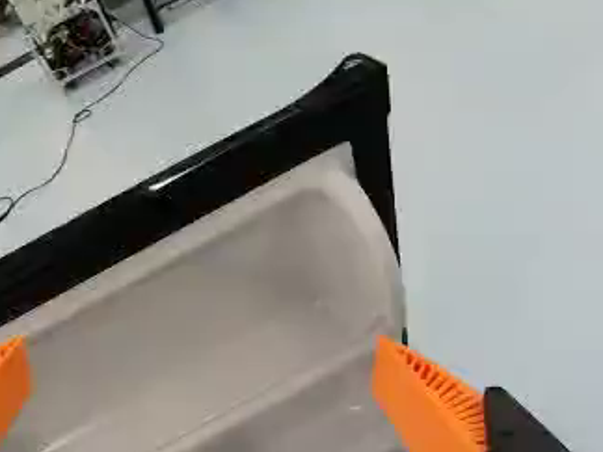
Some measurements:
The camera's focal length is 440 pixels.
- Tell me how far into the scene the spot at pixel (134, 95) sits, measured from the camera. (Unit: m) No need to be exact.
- 2.38 m.
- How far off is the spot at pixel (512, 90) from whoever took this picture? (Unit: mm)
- 1593 mm.
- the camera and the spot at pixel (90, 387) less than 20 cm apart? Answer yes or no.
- No.
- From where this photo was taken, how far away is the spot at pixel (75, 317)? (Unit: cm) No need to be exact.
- 25 cm.
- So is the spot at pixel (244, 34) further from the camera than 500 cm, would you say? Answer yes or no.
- No.
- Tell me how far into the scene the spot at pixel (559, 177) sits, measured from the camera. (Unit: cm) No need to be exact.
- 129 cm.
